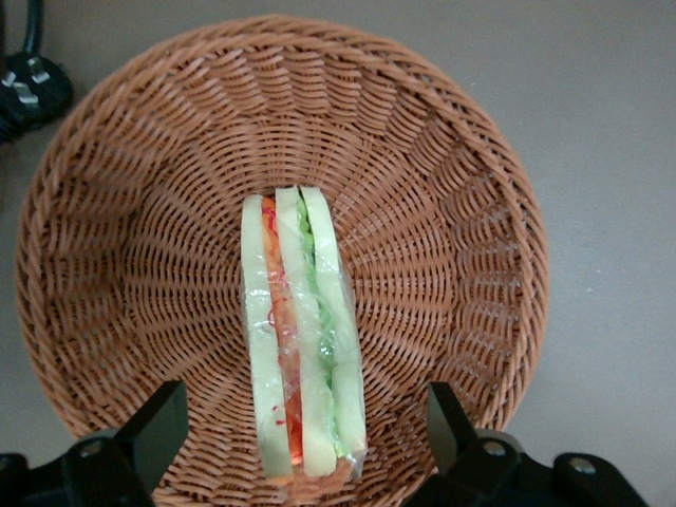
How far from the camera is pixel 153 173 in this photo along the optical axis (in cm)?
25.4

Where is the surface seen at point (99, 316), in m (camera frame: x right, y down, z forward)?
(-0.151, 0.036, 0.255)

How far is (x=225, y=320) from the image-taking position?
0.27m

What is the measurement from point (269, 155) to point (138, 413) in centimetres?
16.8

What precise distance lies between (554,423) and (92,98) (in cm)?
35.7

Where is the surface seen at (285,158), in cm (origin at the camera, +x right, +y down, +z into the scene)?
(-3.4, -6.1, 24.9)

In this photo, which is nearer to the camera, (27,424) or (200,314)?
(200,314)

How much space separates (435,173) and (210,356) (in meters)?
0.19

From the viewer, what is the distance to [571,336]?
0.938 ft

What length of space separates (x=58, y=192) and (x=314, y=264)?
14.4cm

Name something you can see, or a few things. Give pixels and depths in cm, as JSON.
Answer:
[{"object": "sandwich", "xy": [301, 338], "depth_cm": 18.6}, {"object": "basket", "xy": [138, 211], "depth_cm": 26.0}]

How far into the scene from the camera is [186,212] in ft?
0.84

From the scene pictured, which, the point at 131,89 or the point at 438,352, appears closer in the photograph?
the point at 131,89

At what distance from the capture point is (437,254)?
0.858ft

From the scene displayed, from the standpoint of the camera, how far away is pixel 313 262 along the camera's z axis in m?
0.21

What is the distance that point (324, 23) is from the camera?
0.664 ft

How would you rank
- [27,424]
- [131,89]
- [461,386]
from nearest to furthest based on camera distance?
[131,89] → [461,386] → [27,424]

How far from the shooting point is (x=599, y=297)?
11.10 inches
